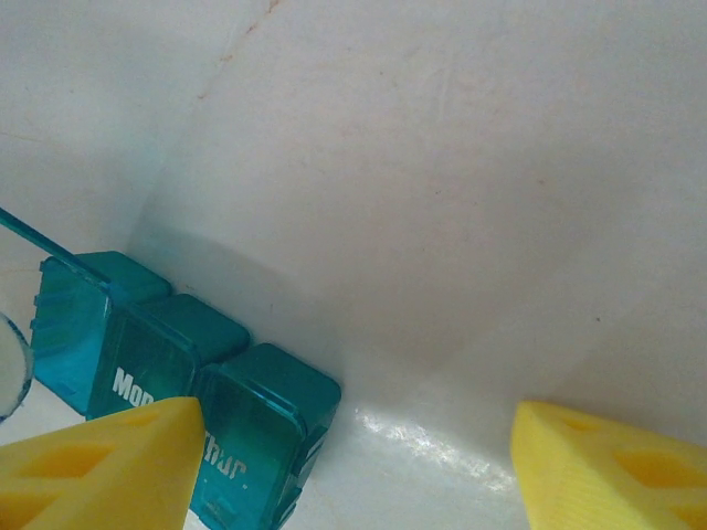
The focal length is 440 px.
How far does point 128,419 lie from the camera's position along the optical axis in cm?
8.0

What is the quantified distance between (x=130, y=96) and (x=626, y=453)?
0.475 feet

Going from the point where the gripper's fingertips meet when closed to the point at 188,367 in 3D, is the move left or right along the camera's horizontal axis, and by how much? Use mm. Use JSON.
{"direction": "left", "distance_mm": 39}

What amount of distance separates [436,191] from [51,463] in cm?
8.6

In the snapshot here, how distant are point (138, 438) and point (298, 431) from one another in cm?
3.3

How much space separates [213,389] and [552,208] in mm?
83

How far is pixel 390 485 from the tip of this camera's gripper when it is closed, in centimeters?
2.7

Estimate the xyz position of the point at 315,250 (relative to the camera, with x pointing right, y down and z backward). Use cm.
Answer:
(-0.9, -0.4, -10.8)

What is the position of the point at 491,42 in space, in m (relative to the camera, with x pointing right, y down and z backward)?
(0.028, -0.045, -0.087)

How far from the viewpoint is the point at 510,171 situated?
3.48 inches

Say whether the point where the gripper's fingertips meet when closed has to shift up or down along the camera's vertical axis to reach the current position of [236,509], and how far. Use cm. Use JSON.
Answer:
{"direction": "down", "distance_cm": 2.2}

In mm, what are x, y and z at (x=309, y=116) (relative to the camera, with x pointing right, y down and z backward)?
(-10, -36, -104)

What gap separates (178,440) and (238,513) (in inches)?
1.13

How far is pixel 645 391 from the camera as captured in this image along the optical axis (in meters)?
0.08

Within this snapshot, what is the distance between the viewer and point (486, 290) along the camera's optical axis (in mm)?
93

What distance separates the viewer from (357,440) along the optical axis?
0.11 metres

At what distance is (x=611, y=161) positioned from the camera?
0.267 feet

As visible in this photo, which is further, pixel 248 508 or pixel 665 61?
pixel 248 508

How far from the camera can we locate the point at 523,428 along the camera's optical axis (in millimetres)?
88

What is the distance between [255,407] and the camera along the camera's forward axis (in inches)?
3.75

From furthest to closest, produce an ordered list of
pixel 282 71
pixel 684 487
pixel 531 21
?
pixel 282 71 → pixel 531 21 → pixel 684 487

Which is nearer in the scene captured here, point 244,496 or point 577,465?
point 577,465

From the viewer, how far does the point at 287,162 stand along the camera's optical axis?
10.7cm

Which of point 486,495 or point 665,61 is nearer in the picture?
point 665,61

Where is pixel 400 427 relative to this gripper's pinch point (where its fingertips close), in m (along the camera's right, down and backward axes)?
(0.011, 0.006, -0.011)

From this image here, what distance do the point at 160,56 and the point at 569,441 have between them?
0.434 feet

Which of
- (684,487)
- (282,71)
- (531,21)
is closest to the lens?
(684,487)
